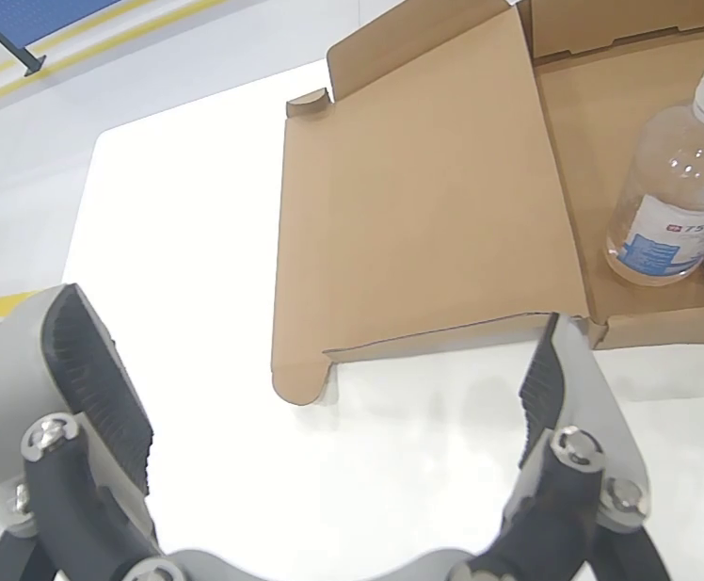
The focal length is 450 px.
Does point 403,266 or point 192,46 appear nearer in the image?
point 403,266

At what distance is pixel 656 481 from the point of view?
1.021ft

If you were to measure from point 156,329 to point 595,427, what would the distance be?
0.48 m

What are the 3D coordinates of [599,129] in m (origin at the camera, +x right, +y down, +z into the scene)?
(0.224, -0.146, 0.416)

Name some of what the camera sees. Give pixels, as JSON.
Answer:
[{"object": "clear bottle", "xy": [684, 188]}]

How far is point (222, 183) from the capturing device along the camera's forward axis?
53.9 cm

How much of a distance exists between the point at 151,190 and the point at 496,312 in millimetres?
467

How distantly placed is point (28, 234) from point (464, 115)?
2.19 m

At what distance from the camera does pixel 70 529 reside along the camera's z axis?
0.07 meters

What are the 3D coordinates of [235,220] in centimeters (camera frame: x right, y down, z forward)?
(-13.3, -8.0, 51.0)

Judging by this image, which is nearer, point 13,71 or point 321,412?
point 321,412

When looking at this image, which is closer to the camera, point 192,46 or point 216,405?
point 216,405

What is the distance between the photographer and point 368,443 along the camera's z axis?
37.8 centimetres

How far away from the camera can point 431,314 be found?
1.178 feet

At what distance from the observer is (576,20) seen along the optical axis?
42.1cm

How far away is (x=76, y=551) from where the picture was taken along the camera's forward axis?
0.215ft

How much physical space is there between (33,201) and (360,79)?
216.2cm

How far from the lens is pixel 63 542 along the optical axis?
0.07 metres
